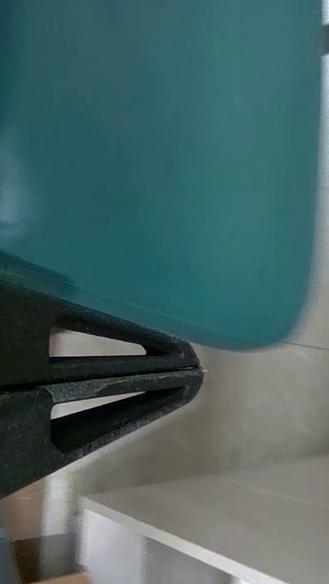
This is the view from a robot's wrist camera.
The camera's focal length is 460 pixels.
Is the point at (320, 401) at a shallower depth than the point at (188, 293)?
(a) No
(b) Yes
(a) No
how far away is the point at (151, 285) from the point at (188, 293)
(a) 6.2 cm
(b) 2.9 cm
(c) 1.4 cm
(b) 2.9 cm
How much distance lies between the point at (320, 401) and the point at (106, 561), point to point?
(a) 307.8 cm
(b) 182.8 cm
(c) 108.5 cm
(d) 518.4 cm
(c) 108.5 cm
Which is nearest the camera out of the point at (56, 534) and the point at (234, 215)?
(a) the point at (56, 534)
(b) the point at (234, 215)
(b) the point at (234, 215)
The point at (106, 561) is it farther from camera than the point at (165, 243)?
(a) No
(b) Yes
(b) Yes
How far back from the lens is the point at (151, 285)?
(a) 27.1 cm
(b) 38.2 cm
(a) 27.1 cm
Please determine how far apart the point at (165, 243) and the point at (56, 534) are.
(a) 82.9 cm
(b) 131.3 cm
(a) 82.9 cm
